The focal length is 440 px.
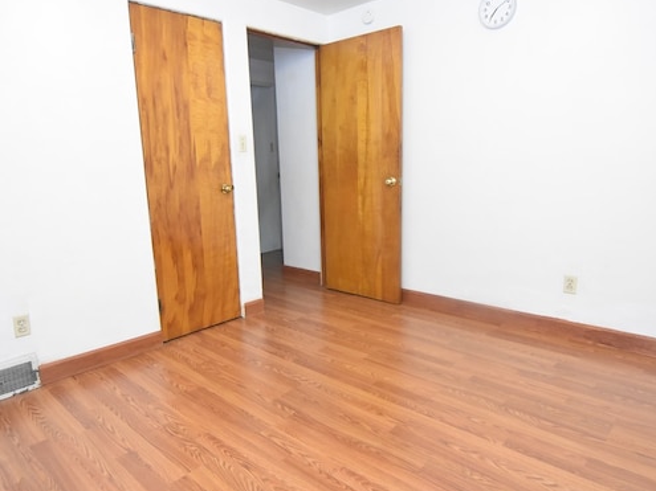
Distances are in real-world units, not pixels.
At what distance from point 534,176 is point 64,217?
8.81 feet

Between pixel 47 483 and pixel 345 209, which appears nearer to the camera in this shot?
pixel 47 483

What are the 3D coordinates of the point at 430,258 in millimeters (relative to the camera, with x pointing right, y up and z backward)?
(762, -99, -3318)

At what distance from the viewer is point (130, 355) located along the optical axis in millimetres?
2639

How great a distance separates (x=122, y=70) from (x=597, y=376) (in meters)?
3.00

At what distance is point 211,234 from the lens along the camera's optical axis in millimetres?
3001

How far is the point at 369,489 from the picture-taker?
154 centimetres

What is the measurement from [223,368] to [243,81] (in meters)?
1.90

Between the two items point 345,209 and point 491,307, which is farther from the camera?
point 345,209

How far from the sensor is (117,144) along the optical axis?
2.48m

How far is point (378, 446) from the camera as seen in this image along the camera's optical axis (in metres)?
1.76

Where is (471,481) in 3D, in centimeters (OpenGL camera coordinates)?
(50, -83, -156)

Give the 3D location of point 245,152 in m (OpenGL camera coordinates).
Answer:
(-0.58, 0.65, -3.12)

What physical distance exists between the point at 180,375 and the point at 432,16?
2.79m

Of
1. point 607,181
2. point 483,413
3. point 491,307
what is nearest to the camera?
point 483,413

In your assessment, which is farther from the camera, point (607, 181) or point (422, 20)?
point (422, 20)

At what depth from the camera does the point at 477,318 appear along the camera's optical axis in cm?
308

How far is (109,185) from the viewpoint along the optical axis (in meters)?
2.47

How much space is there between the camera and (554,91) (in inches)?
101

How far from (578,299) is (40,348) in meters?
3.02

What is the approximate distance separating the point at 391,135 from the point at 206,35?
55.6 inches

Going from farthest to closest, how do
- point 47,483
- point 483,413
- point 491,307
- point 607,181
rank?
1. point 491,307
2. point 607,181
3. point 483,413
4. point 47,483

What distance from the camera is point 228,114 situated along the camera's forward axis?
2.99m
